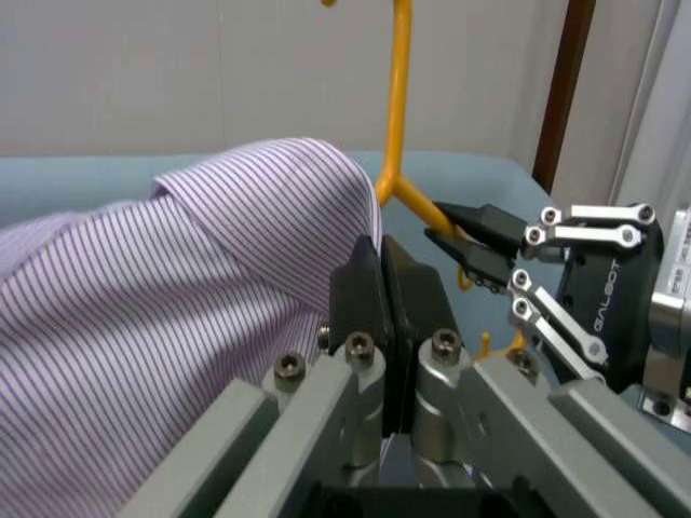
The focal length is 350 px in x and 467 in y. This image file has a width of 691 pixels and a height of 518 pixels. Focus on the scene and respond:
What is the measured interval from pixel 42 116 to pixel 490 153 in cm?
89.7

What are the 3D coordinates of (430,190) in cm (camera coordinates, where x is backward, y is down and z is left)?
(-67.6, -10.2, -17.0)

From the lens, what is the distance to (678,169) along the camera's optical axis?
80.3 cm

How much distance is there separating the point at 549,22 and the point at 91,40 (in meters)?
0.911

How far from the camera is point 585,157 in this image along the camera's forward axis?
920 mm

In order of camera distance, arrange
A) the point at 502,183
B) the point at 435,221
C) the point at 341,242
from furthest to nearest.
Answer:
the point at 502,183 → the point at 435,221 → the point at 341,242

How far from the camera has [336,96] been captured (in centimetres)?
71.9

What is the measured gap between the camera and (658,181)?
83.3cm

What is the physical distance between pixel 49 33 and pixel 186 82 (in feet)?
0.649

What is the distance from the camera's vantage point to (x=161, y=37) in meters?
0.594

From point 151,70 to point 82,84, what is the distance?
0.109 meters

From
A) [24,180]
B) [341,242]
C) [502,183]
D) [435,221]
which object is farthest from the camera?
[502,183]

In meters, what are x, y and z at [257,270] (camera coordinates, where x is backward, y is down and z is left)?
(-0.158, 0.003, 0.038)

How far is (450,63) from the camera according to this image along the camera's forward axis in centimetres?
74.9

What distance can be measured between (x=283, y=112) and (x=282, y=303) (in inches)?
23.21

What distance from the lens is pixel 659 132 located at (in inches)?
32.42

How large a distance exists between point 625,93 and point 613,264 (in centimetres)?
91.7

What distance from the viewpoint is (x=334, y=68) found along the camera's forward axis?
700 millimetres

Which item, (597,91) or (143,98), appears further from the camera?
(597,91)

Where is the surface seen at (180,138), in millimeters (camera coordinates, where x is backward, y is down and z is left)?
(-656, -172, 303)

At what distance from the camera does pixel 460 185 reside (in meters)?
0.691

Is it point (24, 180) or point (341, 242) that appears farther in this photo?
point (24, 180)
